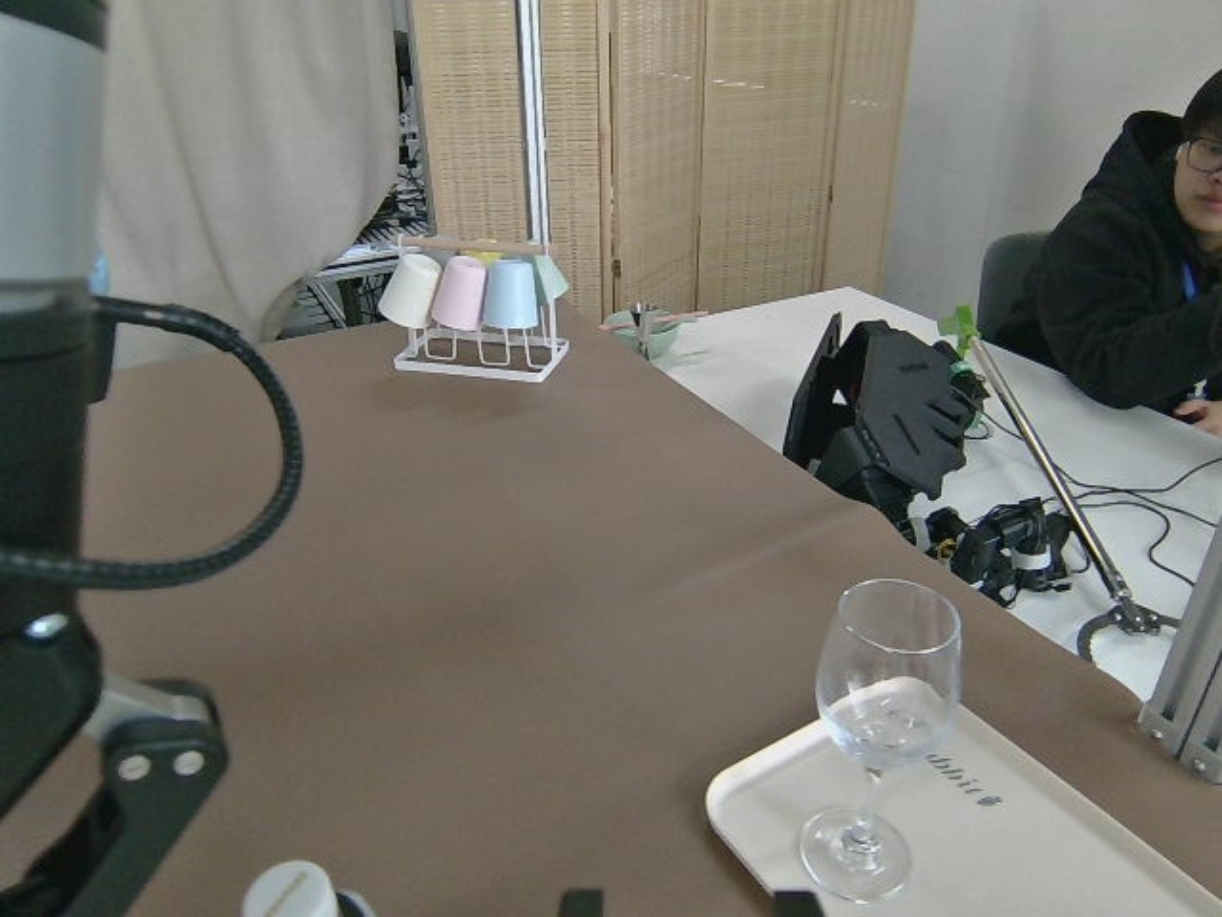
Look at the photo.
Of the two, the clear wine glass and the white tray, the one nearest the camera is the clear wine glass.
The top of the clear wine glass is 19.6 centimeters above the table.
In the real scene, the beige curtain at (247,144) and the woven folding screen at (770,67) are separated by 125.3 centimeters, point to point.
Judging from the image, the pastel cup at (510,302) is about 9.0 centimeters long.
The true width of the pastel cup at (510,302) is 6.4 centimeters.
